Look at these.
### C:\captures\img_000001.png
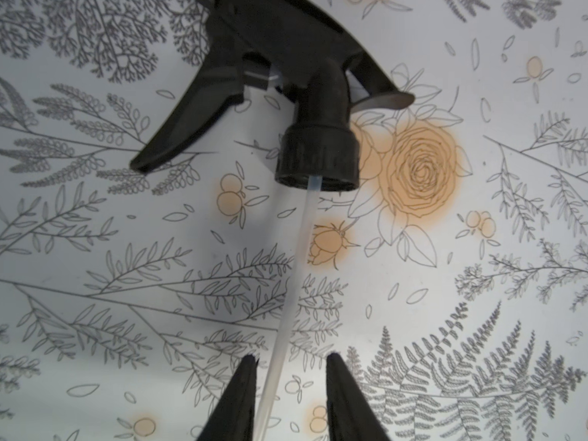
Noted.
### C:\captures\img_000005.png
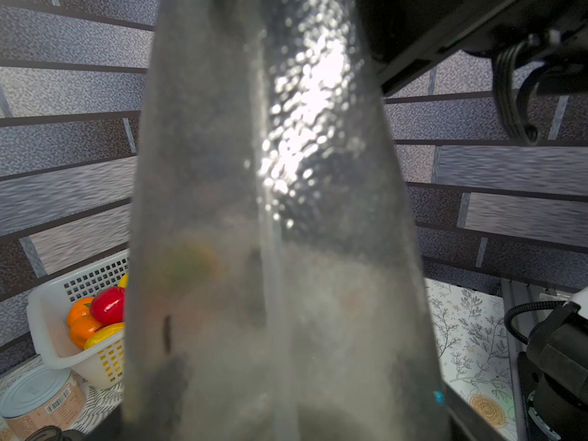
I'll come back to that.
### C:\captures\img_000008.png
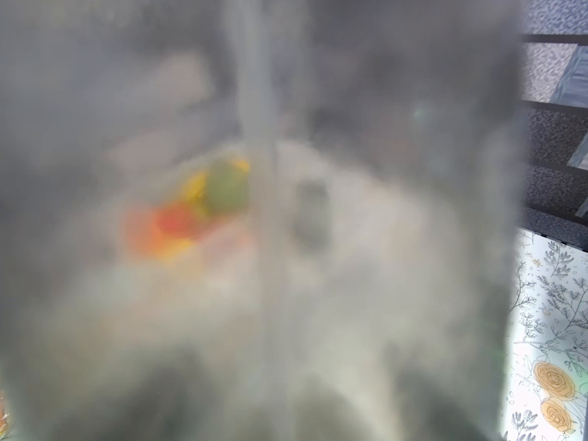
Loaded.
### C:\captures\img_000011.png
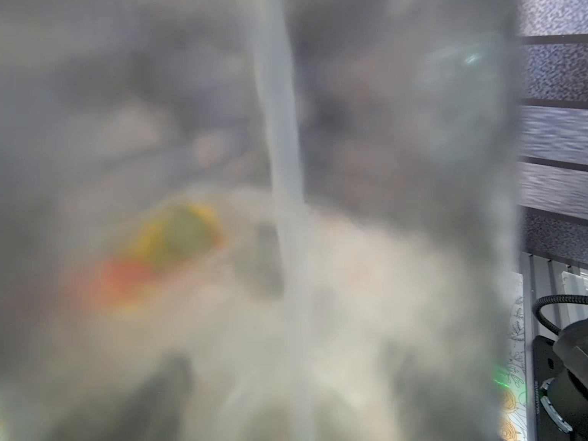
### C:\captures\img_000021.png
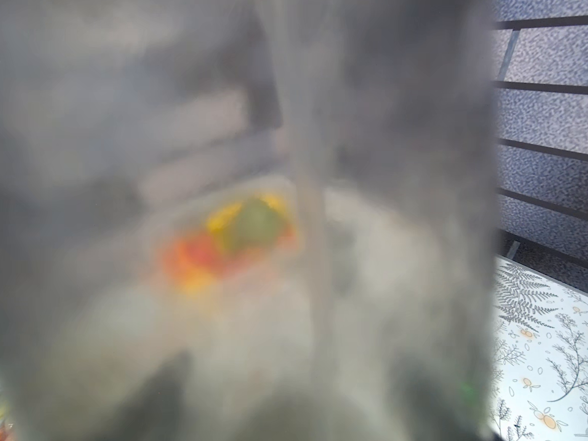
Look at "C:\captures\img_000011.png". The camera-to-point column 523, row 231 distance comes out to 0.54 meters.
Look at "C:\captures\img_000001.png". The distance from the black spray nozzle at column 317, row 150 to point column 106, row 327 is 0.10 meters.
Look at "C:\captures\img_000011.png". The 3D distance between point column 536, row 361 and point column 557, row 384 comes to 0.06 meters.
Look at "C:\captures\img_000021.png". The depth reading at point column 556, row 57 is 0.41 meters.
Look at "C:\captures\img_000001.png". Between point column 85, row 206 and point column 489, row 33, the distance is 0.19 meters.
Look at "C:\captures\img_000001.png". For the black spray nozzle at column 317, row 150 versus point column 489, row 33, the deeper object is point column 489, row 33.
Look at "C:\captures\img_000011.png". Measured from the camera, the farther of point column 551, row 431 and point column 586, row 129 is point column 586, row 129.
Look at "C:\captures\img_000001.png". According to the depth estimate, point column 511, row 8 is 0.12 meters from the camera.
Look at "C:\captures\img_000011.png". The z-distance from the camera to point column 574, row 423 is 0.29 meters.
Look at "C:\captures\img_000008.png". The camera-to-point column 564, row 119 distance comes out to 0.44 meters.
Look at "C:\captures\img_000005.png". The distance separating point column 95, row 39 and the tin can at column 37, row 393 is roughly 0.59 meters.
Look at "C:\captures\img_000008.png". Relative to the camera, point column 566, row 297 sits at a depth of 0.39 meters.
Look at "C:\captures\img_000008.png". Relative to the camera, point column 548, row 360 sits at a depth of 0.33 meters.
